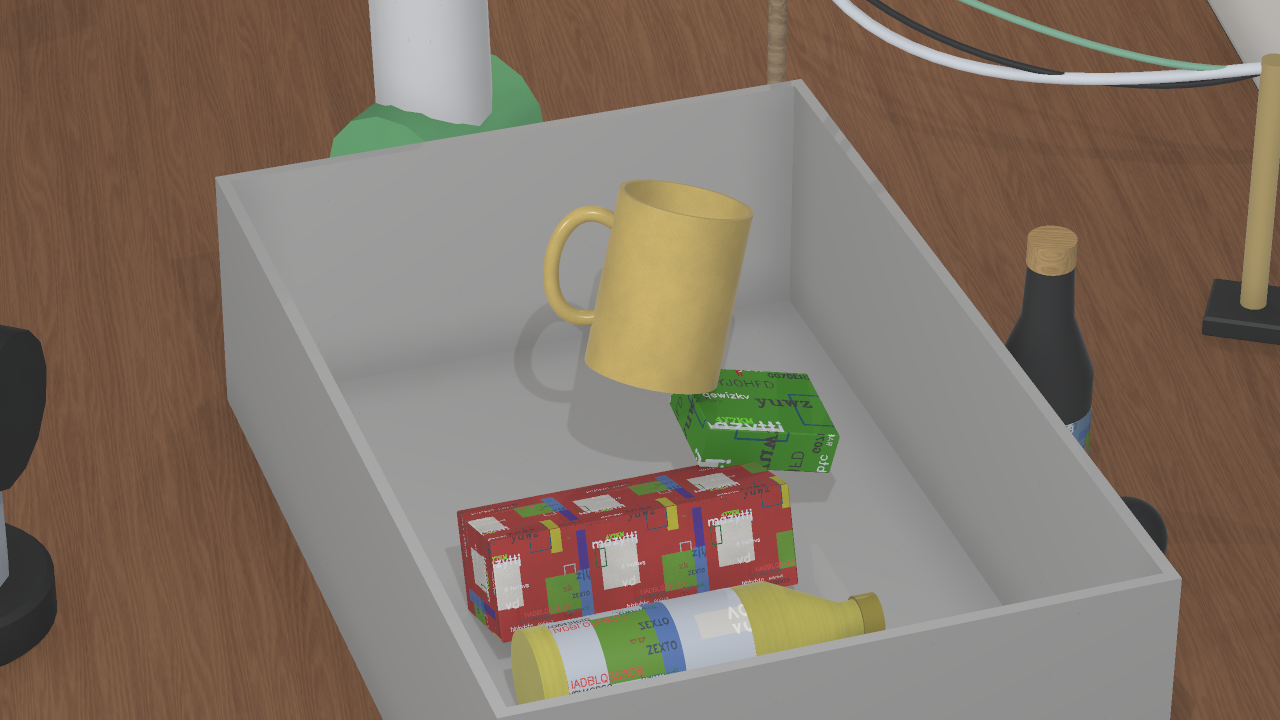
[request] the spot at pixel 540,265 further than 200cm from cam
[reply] Yes.
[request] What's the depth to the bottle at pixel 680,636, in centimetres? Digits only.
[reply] 265
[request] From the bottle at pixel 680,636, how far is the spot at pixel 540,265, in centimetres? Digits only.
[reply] 42
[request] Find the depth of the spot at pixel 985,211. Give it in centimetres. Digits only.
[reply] 319
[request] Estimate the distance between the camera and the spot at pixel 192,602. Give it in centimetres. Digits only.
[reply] 279
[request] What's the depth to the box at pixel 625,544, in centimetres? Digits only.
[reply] 272
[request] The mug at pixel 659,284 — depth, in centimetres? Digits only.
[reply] 275
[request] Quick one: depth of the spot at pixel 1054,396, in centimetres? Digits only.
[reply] 273
